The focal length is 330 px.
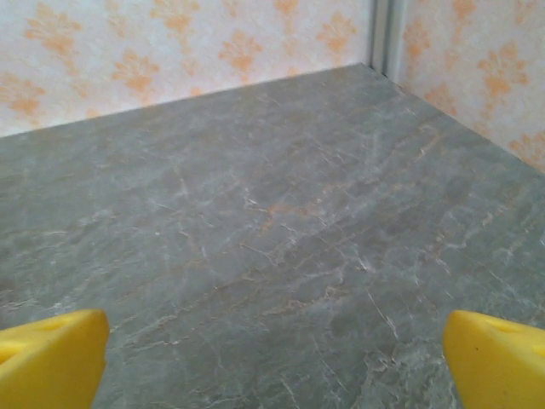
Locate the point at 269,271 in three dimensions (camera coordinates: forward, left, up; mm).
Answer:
(210, 4, -44)

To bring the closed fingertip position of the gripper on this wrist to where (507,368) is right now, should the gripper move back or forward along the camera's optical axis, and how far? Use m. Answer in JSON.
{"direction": "back", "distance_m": 0.023}

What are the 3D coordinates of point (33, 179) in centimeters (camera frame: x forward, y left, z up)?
(32.2, 23.7, 2.2)

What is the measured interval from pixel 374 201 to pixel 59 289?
0.739 ft

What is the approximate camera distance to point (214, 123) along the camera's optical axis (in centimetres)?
37.6

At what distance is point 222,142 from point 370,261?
0.200m

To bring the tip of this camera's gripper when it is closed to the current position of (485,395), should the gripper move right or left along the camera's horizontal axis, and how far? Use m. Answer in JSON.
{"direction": "right", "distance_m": 0.048}

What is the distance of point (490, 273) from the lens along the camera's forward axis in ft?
0.631

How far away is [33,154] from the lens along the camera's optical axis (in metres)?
0.362

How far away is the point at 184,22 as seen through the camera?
0.417 metres

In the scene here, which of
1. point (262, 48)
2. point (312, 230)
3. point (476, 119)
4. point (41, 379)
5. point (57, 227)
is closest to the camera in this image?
point (41, 379)

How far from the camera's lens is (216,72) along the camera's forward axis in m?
0.462

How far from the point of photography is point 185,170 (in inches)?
12.12

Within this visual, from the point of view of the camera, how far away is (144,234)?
246mm

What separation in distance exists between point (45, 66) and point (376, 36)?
0.438m

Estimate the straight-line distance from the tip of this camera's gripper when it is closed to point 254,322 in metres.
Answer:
0.096

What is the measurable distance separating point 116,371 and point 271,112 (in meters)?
0.298

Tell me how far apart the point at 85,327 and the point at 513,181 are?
289 mm

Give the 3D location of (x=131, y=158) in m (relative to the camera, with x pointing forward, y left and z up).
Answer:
(0.334, 0.146, 0.043)

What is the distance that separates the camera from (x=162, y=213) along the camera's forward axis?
26.4cm

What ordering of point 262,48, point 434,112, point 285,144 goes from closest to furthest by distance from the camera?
1. point 285,144
2. point 434,112
3. point 262,48

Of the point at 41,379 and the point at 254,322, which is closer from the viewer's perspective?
the point at 41,379

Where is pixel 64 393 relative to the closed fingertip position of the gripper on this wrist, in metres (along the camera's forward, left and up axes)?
(-0.018, 0.049, -0.008)

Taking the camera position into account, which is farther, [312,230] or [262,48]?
[262,48]

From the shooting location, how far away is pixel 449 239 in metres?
0.215

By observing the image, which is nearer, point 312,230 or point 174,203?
point 312,230

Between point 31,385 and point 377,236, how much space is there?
19.6 cm
